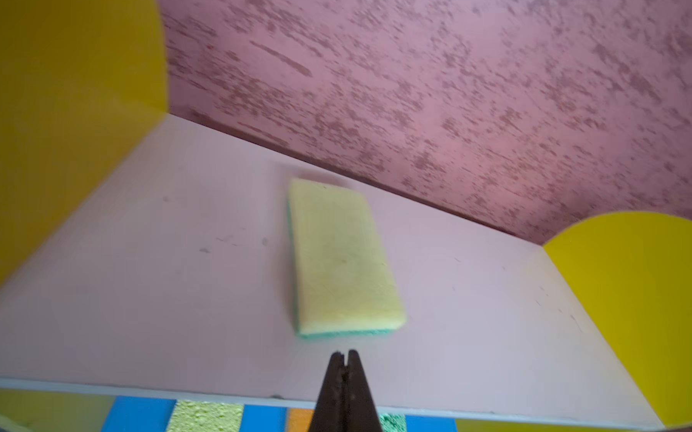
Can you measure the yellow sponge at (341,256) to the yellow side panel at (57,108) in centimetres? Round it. 16
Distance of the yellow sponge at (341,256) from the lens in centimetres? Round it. 18
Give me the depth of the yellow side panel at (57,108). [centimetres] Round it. 12
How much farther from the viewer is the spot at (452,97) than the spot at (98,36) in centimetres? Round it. 15
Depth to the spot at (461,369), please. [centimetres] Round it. 19
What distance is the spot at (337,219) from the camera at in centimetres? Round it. 20
